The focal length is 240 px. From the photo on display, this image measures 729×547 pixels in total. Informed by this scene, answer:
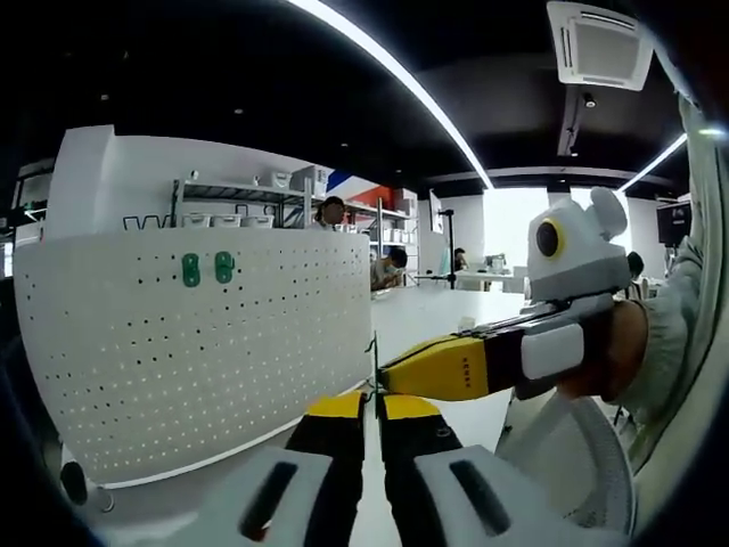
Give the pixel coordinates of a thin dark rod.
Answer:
(375, 366)

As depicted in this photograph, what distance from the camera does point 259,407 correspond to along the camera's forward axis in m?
0.341

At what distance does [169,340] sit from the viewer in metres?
0.228

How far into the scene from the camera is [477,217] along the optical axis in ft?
16.731

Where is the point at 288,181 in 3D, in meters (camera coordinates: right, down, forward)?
(-0.967, -1.170, 2.640)

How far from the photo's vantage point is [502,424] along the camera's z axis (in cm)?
35.3

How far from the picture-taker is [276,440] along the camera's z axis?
1.124 feet

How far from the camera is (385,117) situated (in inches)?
101.02

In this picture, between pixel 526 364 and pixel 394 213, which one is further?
pixel 394 213

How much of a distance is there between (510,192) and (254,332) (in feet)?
19.488

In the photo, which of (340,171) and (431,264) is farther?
(431,264)

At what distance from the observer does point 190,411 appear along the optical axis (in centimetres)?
24.0

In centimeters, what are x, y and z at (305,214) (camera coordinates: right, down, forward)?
(-73.3, -74.3, 268.0)

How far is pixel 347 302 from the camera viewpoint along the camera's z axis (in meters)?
0.516

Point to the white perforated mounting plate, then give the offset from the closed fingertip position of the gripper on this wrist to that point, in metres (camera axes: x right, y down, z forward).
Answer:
(170, 353), offset (-0.263, 0.050, 0.105)

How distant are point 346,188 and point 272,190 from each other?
6.912ft

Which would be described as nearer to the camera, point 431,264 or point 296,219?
point 296,219

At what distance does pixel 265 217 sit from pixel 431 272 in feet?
6.022

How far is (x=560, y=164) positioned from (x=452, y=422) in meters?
5.278
